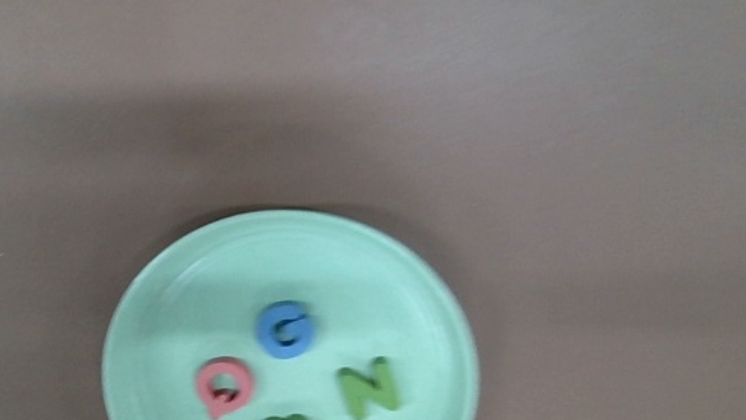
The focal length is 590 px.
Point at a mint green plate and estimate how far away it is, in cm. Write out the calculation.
Pixel: (376, 302)
Edges: (104, 375), (477, 375)
Size in pixels = 477 - 104 = 373 px
Actual size ~ 19.7 cm
Distance from the camera = focal length * actual size / size in pixels = 590 * 19.7 / 373 = 31.2 cm
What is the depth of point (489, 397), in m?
0.340
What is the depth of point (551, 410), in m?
0.340
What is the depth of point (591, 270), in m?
0.316
